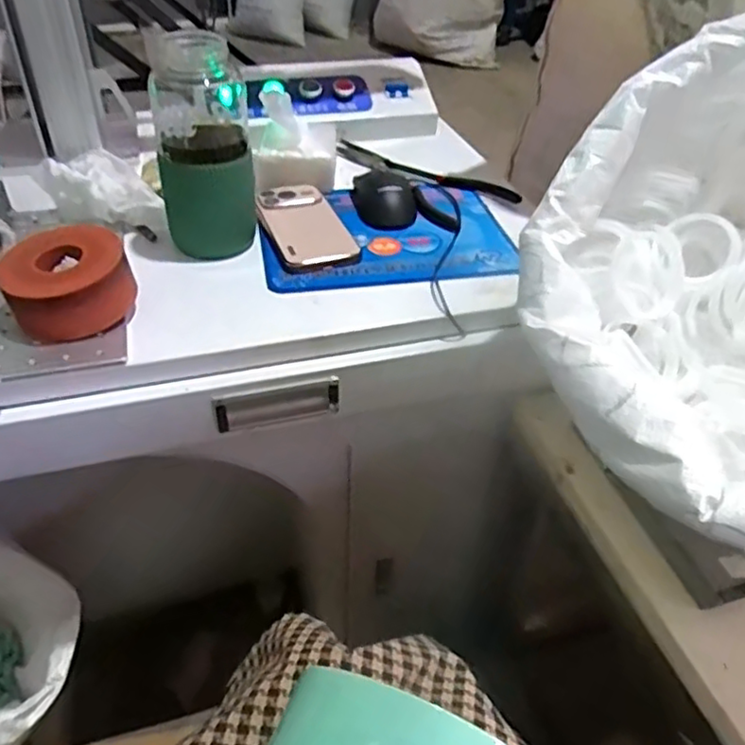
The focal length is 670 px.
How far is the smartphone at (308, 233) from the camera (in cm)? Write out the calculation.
Opposite edges: (257, 193), (356, 260)
Actual size across the line of sight ~ 12.3 cm
Size in pixels = sqrt((356 - 257)**2 + (260 - 193)**2) = 120 px
Depth = focal length * actual size / size in pixels = 670 * 12.3 / 120 = 68.7 cm
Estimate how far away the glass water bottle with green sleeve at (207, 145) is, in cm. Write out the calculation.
Opposite edges: (191, 29), (213, 260)
Actual size across the line of sight ~ 21.7 cm
Size in pixels = sqrt((213 - 191)**2 + (260 - 29)**2) = 232 px
Depth = focal length * actual size / size in pixels = 670 * 21.7 / 232 = 62.7 cm
